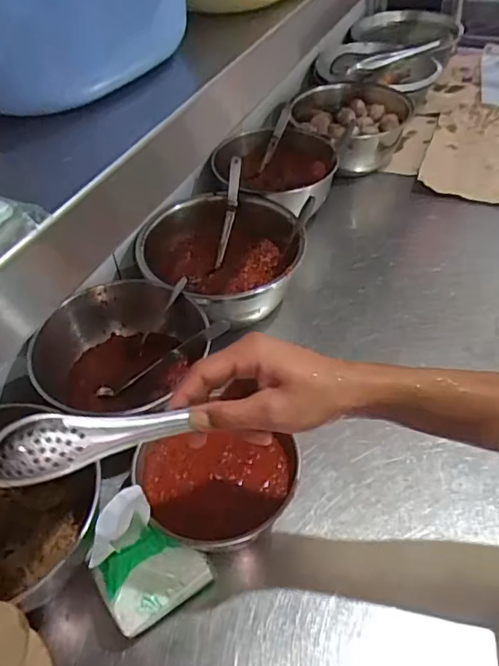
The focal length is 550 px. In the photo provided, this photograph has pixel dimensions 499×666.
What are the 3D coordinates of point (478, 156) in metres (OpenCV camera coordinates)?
(0.443, -0.343, 1.059)

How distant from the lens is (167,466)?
56.4 centimetres

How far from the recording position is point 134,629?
0.500 meters

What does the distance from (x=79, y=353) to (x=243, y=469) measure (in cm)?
28.9

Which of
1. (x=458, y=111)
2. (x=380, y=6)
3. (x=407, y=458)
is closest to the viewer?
(x=407, y=458)

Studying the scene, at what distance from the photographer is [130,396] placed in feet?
2.233

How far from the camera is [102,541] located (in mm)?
488

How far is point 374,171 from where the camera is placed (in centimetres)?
105.4

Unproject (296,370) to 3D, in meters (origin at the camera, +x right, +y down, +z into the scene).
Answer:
(0.033, 0.027, 0.394)

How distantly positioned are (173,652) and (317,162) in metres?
0.774

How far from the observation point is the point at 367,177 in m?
1.044

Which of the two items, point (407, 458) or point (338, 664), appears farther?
point (407, 458)

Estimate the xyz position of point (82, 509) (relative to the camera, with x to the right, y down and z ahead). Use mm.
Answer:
(-180, 190, 590)

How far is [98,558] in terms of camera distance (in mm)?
487

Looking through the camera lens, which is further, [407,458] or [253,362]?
[407,458]

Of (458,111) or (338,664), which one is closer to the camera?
(338,664)

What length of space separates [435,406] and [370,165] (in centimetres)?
72.9

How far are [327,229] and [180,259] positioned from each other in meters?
0.257

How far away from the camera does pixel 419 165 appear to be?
1.071 metres

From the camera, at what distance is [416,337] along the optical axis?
762 millimetres

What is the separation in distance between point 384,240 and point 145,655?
2.214ft

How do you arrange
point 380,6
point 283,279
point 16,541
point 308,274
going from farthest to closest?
point 380,6
point 308,274
point 283,279
point 16,541

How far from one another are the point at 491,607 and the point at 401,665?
0.227m
